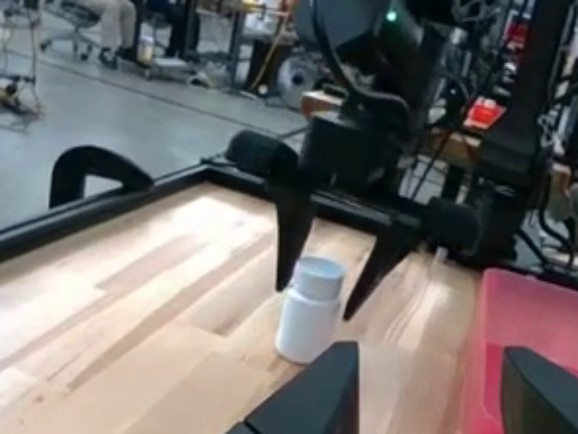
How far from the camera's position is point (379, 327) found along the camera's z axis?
0.538 meters

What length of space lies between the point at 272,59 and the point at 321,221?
4.202 metres

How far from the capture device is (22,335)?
1.425 ft

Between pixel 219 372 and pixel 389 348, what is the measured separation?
0.485ft

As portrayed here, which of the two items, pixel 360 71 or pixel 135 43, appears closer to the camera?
pixel 360 71

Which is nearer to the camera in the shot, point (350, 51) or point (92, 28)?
point (350, 51)

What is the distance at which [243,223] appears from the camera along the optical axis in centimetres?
70.8

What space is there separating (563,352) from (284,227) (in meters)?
0.276

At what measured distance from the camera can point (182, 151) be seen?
408.1 centimetres

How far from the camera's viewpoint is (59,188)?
710 millimetres

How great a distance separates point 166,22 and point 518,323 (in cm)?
490.9

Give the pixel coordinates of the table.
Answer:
(104,343)

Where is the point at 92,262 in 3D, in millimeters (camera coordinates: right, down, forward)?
(-160, 39, 550)

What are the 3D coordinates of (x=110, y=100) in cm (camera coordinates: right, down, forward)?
(-126.2, -82.7, 487.9)

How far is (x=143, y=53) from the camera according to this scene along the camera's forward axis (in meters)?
5.091

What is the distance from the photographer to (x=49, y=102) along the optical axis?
4567 mm

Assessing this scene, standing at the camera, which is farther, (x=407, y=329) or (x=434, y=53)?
(x=407, y=329)

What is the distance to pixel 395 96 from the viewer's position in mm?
411
